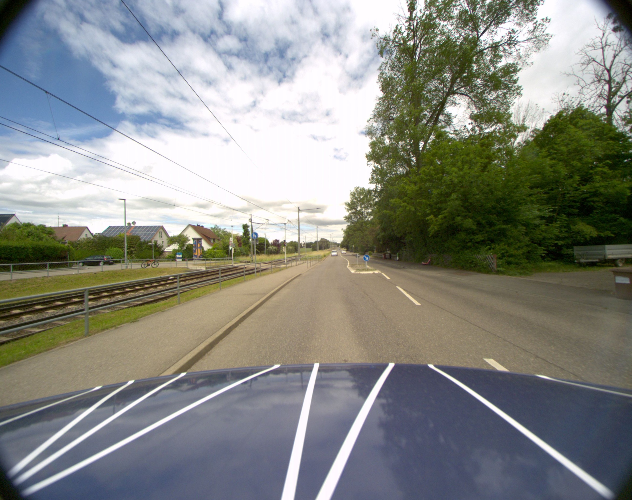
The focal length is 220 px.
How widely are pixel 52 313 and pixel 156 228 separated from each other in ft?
205

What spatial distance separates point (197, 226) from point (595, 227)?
64131 millimetres

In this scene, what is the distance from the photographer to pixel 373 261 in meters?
28.8

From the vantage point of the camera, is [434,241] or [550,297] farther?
[434,241]

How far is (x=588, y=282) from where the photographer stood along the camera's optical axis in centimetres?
1010

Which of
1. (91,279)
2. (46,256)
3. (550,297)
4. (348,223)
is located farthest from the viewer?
(348,223)

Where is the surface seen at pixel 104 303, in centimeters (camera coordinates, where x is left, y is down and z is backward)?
(992, 236, -1033)

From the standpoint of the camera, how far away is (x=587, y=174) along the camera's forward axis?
1662 centimetres

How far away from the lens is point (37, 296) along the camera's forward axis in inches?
450

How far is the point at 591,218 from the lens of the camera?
1629 centimetres

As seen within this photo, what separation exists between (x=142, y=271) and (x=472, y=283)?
24.9m

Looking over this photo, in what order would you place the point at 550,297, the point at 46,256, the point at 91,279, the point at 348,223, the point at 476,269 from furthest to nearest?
the point at 348,223, the point at 46,256, the point at 91,279, the point at 476,269, the point at 550,297

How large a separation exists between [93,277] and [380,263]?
25.2m

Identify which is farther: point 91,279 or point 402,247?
point 402,247

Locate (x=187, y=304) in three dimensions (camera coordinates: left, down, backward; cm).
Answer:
(407, 164, -696)

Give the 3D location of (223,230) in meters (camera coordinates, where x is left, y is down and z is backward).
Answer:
(31.54, -7.46, -74.94)

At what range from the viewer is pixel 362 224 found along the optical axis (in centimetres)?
5742

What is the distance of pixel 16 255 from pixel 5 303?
1368 centimetres

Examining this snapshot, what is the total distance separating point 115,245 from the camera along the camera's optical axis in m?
34.0

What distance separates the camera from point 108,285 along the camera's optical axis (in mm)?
14949

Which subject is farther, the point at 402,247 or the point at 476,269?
the point at 402,247

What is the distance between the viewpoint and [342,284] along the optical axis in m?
10.5

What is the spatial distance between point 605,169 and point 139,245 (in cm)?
5203
